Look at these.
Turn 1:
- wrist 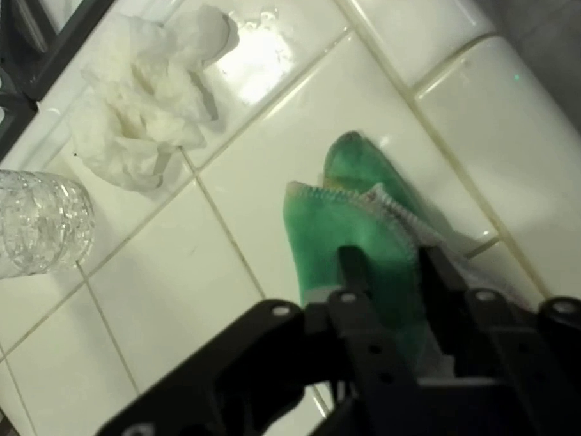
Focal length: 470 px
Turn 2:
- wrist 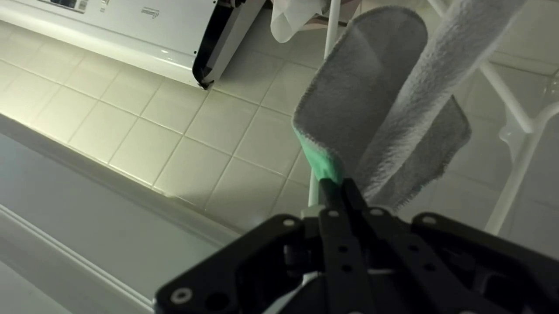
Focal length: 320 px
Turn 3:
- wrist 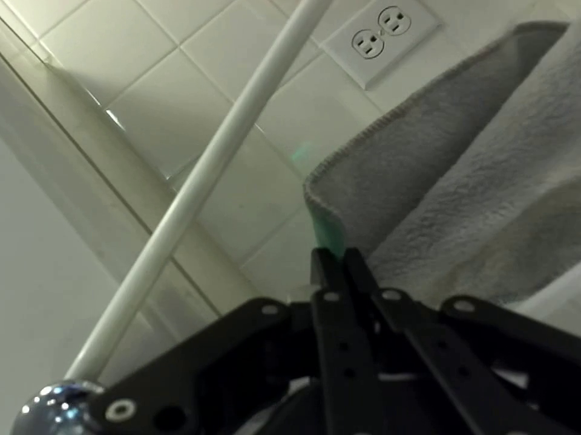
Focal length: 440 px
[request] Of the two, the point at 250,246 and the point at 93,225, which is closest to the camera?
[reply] point at 93,225
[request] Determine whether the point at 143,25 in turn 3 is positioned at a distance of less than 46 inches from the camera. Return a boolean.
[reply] True
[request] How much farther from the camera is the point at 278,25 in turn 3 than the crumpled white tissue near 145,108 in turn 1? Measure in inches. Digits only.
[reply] 8.9
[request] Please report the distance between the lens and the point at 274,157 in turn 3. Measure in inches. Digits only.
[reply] 18.3
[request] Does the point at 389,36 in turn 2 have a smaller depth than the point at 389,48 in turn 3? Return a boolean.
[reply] True
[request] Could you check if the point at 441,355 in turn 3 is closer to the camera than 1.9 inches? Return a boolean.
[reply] False
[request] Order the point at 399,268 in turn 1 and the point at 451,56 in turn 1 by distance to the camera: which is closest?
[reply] point at 399,268 in turn 1
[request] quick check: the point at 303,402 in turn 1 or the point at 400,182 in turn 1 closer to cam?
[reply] point at 400,182 in turn 1
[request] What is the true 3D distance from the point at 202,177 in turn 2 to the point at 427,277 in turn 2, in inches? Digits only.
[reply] 20.6
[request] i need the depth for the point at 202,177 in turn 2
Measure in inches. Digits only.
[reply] 22.7
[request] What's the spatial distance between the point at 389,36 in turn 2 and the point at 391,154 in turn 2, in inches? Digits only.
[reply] 2.7
